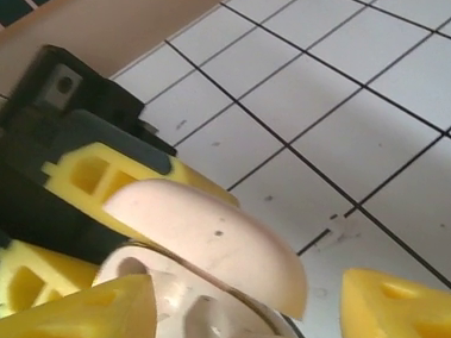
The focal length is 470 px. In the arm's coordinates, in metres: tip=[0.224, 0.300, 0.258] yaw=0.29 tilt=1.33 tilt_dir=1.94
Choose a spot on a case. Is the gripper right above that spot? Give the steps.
Case: pixel (212, 243)
Going straight down, the gripper lands at: (245, 296)
Offset right in the picture ~ -0.004 m
Offset up in the picture ~ 0.008 m
Picture right, in the arm's axes = (cos(yaw), sin(yaw)) = (cos(0.29), sin(0.29)) = (0.958, 0.286)
Picture up, in the arm's axes = (-sin(yaw), cos(yaw)) = (-0.286, 0.958)
Move = offset right * picture right + offset up * picture up = -0.004 * (0.958, 0.286) + 0.008 * (-0.286, 0.958) = (-0.006, 0.007) m
Goal = tip + move = (0.224, 0.300) + (-0.006, 0.007) = (0.218, 0.307) m
Length of the move = sqrt((-0.006)**2 + 0.007**2) = 0.009 m
Lined up (within 0.02 m)? 0.009 < 0.02, so yes
